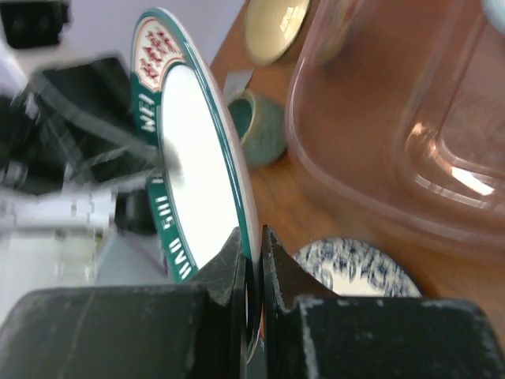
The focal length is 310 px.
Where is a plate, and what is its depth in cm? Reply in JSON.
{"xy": [348, 266], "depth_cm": 36.1}
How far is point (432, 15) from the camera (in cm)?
35.8
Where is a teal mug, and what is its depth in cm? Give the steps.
Location: (256, 114)
Endpoints: (249, 90), (273, 161)
Apparent size = sqrt((273 - 249)^2 + (161 - 90)^2) = 75 px
Actual size ≈ 10.9 cm
Distance = focal length * actual size / apparent size = 310 * 10.9 / 75 = 45.1 cm
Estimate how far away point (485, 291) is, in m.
0.272
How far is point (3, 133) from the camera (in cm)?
27.2
